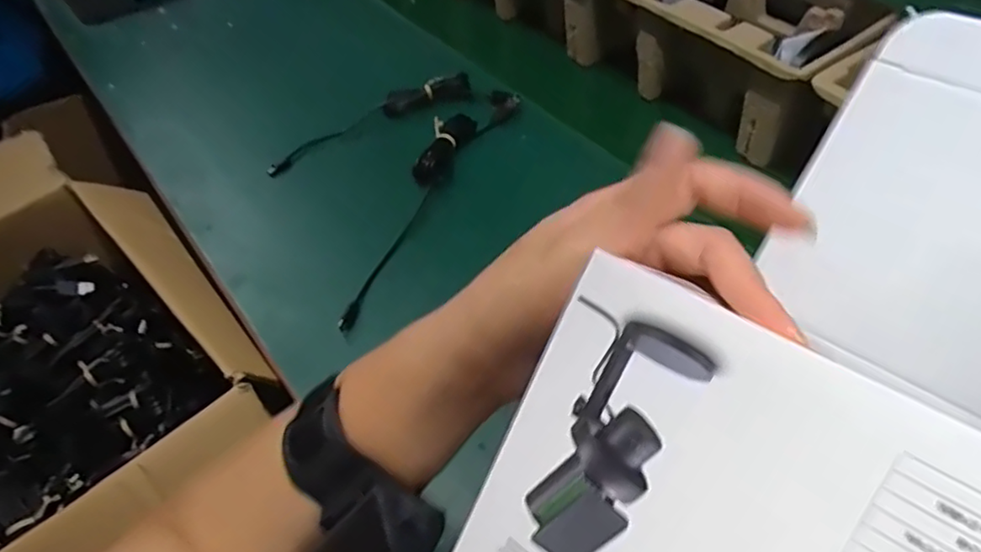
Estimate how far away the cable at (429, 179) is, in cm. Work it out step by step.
Edges: (516, 94), (338, 327)
Physical size ≈ 25.8 cm
Apparent size = √((516 - 338)² + (327 - 94)²) = 293 px
Focal length ≈ 640 px
Distance from the camera = focal length × physical size / apparent size = 640 × 25.8 / 293 = 56.4 cm
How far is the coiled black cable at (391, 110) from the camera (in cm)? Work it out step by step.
Edges: (266, 170), (471, 90)
Physical size ≈ 21.9 cm
Apparent size = √((471 - 266)² + (170 - 90)²) = 220 px
Distance from the camera = focal length × physical size / apparent size = 640 × 21.9 / 220 = 63.7 cm
